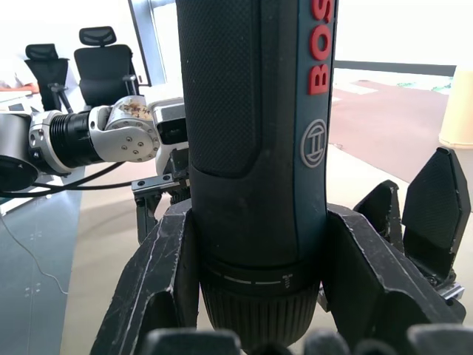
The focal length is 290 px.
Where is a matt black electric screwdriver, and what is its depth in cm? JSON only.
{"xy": [256, 57], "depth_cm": 5.7}
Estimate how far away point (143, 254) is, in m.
0.066
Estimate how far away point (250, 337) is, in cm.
8.3
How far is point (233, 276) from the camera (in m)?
0.076
